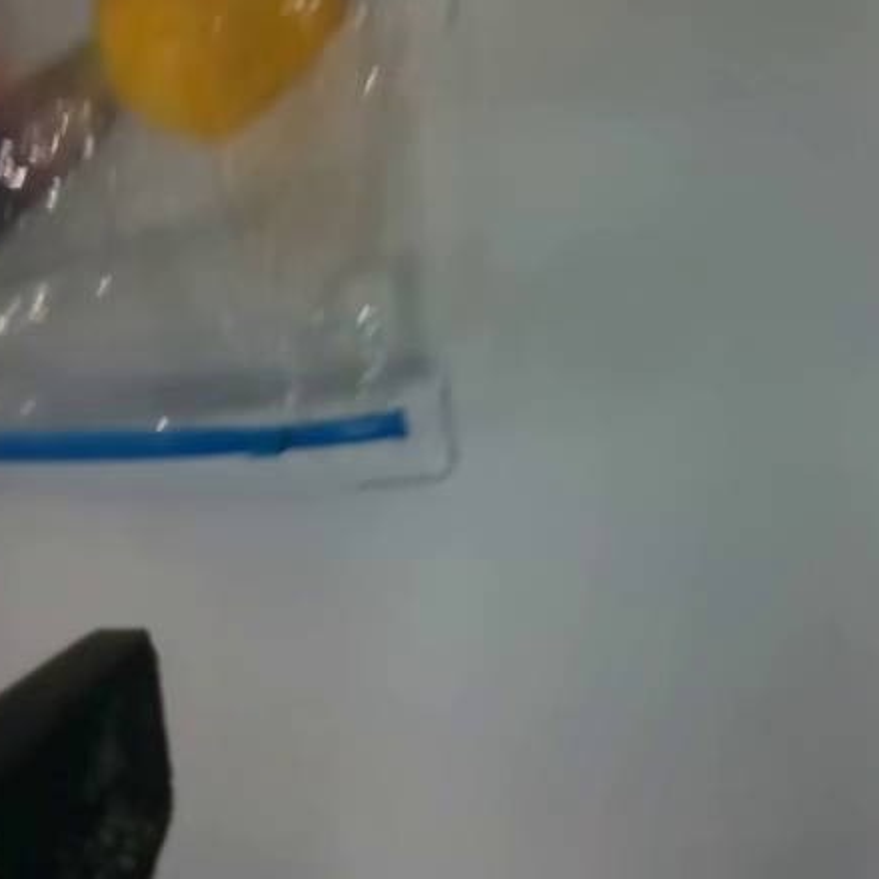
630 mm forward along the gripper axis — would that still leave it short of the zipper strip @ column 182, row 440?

nope

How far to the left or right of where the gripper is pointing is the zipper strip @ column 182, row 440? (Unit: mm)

140 mm to the left

